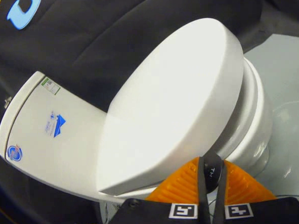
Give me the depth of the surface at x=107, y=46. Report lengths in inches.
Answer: About 27.6 inches.
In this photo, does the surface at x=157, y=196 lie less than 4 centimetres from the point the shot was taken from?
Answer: no
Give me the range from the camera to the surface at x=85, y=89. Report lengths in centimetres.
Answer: Approximately 86.3 centimetres.
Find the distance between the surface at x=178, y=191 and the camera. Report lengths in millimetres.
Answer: It's 99 millimetres away.
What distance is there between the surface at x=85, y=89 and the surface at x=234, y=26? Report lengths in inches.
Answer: 34.4 inches
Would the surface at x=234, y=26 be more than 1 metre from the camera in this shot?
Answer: no
